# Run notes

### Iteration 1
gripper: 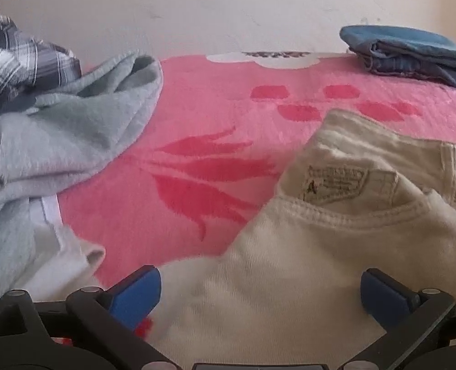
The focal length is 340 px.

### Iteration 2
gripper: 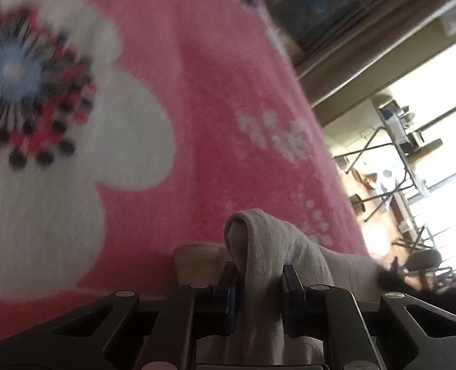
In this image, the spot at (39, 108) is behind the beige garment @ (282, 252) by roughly 4.9 centimeters.
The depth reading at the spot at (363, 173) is 263.0 centimeters.
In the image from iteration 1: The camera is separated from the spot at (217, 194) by 23.7 centimeters.
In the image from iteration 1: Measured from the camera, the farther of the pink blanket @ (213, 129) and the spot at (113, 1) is the spot at (113, 1).
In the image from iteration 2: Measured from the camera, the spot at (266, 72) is 51.6 centimeters away.
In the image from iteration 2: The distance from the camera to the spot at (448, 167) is 263.0 centimeters.
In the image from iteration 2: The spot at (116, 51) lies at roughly 27.3 centimeters from the camera.
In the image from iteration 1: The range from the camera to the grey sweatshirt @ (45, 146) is 21.3 centimeters.
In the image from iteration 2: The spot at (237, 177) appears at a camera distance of 31.6 centimeters.
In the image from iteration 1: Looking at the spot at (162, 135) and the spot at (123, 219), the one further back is the spot at (162, 135).
